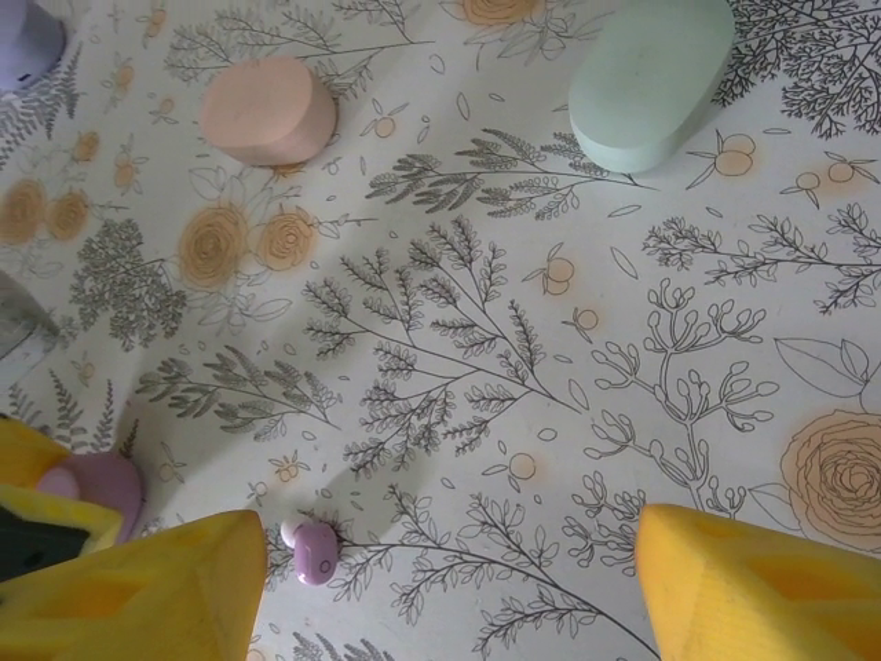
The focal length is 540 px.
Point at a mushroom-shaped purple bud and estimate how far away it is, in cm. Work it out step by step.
Pixel: (311, 550)
Edge pixels: (294, 555), (337, 538)
Size in pixels = √((337 − 294)² + (555 − 538)²) = 46 px
Real size ≈ 1.6 cm
Distance = focal length × real size / size in pixels = 540 × 1.6 / 46 = 18.8 cm
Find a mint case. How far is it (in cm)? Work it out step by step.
Pixel: (651, 80)
Edge pixels: (596, 41), (705, 110)
Size in pixels = √((705 − 596)² + (110 − 41)²) = 129 px
Real size ≈ 4.2 cm
Distance = focal length × real size / size in pixels = 540 × 4.2 / 129 = 17.6 cm
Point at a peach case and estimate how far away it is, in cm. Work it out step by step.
Pixel: (267, 110)
Edge pixels: (201, 111), (336, 111)
Size in pixels = 336 − 201 = 135 px
Real size ≈ 5.9 cm
Distance = focal length × real size / size in pixels = 540 × 5.9 / 135 = 23.6 cm
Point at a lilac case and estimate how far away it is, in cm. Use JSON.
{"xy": [25, 33], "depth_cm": 29.6}
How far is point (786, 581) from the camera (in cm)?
7.2
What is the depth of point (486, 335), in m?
0.197
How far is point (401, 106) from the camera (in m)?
0.227
